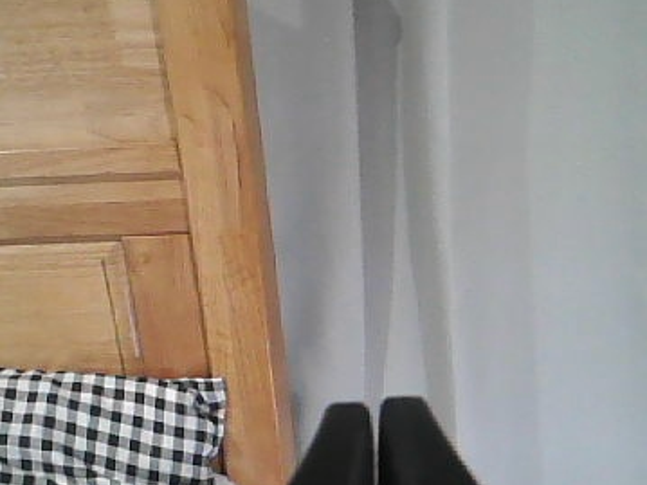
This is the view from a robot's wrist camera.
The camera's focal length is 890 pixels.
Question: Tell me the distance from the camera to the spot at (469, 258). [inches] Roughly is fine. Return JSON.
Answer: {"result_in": 33}

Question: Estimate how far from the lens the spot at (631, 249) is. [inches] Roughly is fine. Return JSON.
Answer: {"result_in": 34}

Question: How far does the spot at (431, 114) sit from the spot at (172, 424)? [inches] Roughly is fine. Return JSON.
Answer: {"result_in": 15}

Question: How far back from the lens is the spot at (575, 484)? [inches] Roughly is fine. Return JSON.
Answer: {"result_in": 36}

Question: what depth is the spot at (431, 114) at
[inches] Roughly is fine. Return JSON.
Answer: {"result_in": 31}

